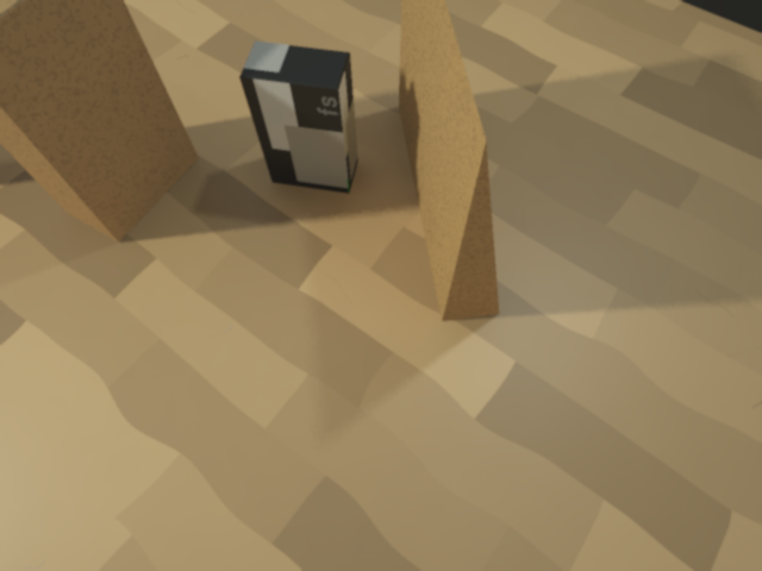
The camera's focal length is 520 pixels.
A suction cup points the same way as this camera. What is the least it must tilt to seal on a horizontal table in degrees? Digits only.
27
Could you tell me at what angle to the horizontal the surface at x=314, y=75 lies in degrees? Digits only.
0
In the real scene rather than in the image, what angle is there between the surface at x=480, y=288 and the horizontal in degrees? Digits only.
90
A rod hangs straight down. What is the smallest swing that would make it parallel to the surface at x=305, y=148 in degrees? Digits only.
0
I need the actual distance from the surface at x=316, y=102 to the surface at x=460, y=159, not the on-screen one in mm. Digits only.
93
